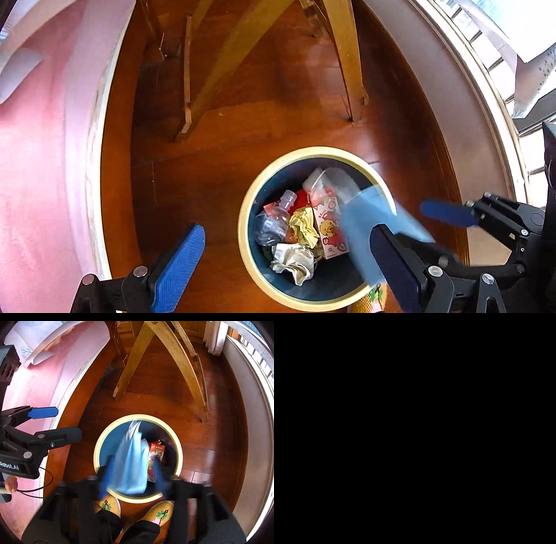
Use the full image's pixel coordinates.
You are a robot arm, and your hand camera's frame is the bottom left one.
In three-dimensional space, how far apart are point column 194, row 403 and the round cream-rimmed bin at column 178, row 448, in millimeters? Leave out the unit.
427

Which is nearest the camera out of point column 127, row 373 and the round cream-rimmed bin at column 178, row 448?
round cream-rimmed bin at column 178, row 448

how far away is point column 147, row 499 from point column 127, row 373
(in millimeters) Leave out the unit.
410

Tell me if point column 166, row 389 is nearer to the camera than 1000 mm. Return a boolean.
True

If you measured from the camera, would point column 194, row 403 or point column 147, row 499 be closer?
point column 147, row 499

